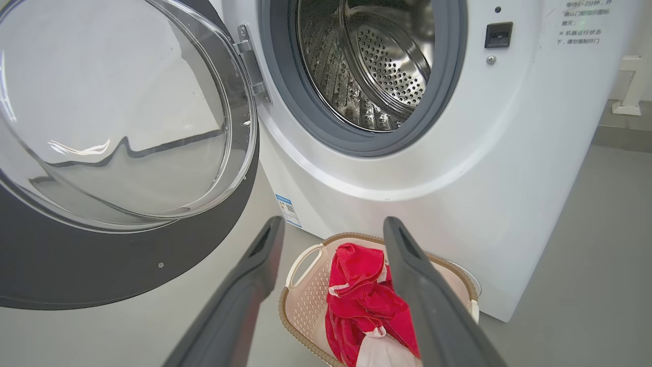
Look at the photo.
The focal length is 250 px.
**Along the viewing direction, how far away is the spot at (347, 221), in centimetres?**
The depth is 56.2 centimetres.

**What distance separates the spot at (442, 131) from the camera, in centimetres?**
Depth: 33.2 centimetres.

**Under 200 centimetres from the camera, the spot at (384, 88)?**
Yes

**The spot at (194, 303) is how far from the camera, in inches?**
Around 24.9 inches.

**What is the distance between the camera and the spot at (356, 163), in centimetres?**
46.8 centimetres or so.

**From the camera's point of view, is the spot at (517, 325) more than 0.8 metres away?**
No

